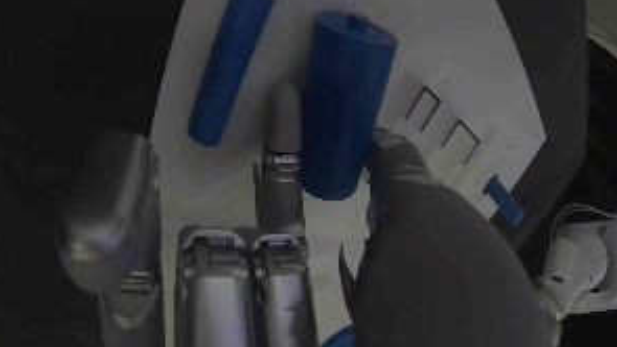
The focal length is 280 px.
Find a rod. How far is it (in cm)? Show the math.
Position in the image: (231, 57)
Endpoints: (210, 56), (246, 70)
Apparent size = √((246 − 210)² + (70 − 56)²) = 39 px
Actual size ≈ 1.3 cm
Distance = focal length × actual size / apparent size = 280 × 1.3 / 39 = 9.3 cm
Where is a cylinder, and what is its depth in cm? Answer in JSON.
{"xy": [346, 97], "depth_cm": 10.3}
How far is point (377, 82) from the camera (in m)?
0.103
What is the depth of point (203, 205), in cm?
13.3
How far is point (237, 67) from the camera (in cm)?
9.0
